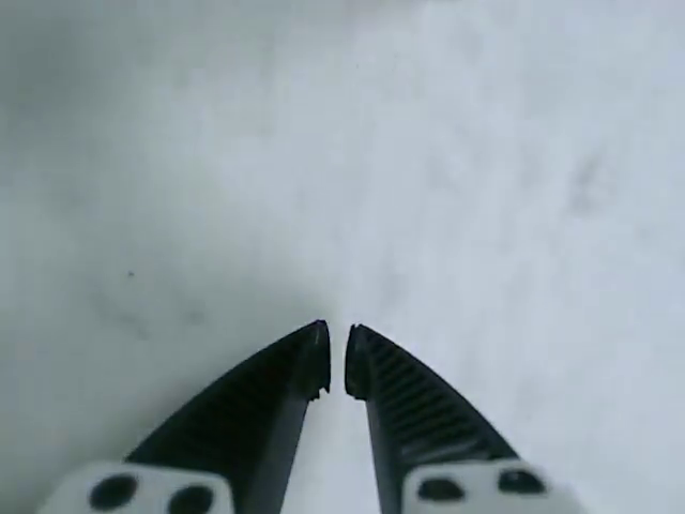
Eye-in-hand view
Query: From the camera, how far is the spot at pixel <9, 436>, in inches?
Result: 5.1 in
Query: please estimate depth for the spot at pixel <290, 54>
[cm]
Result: 15.5 cm
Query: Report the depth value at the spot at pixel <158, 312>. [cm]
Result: 14.0 cm
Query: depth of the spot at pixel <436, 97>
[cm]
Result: 16.2 cm
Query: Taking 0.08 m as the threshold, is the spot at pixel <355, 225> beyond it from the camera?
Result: yes
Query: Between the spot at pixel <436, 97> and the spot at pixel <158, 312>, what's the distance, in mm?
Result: 111 mm
